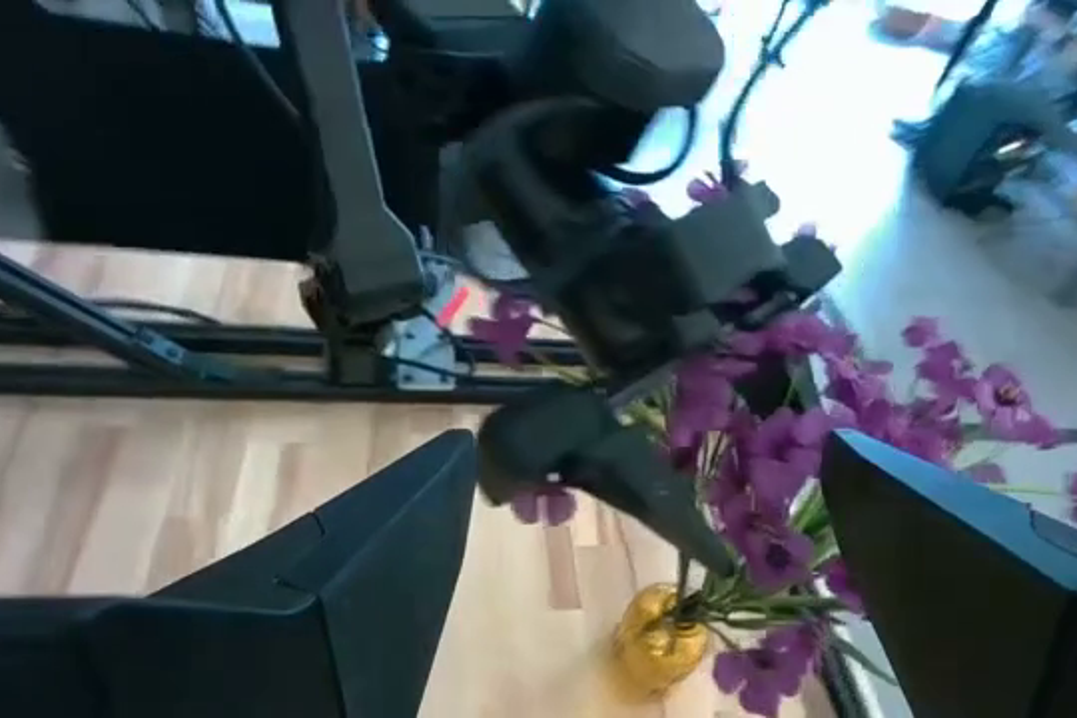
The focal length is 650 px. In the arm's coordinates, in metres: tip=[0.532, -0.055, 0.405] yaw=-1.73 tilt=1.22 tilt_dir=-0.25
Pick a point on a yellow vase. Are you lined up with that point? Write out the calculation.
Yellow vase: pixel (665, 639)
Spot straight below the gripper: below the picture
Gap right in the picture: about 0.121 m
Gap up in the picture: about 0.135 m
Picture right, in the arm's axes = (cos(yaw), sin(yaw)) = (cos(-1.73), sin(-1.73)) = (-0.159, -0.987)
Picture up, in the arm's axes = (-sin(yaw), cos(yaw)) = (0.987, -0.159)
Move = gap right * picture right + gap up * picture up = 0.121 * (-0.159, -0.987) + 0.135 * (0.987, -0.159) = (0.114, -0.141) m
Target = tip + move = (0.532, -0.055) + (0.114, -0.141) = (0.646, -0.196) m
Distance to move = sqrt(0.114^2 + (-0.141)^2) = 0.181 m
Lined up (within 0.02 m)? 0.181 >= 0.02, so no
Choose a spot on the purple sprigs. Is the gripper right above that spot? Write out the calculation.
Purple sprigs: pixel (768, 431)
Spot straight below the gripper: below the picture
Gap right in the picture: about 0.085 m
Gap up in the picture: about 0.110 m
Picture right, in the arm's axes = (cos(yaw), sin(yaw)) = (cos(-1.73), sin(-1.73)) = (-0.159, -0.987)
Picture up, in the arm's axes = (-sin(yaw), cos(yaw)) = (0.987, -0.159)
Move = gap right * picture right + gap up * picture up = 0.085 * (-0.159, -0.987) + 0.110 * (0.987, -0.159) = (0.095, -0.101) m
Target = tip + move = (0.532, -0.055) + (0.095, -0.101) = (0.627, -0.156) m
Distance to move = sqrt(0.095^2 + (-0.101)^2) = 0.139 m
Lined up (within 0.02 m)? 0.139 >= 0.02, so no
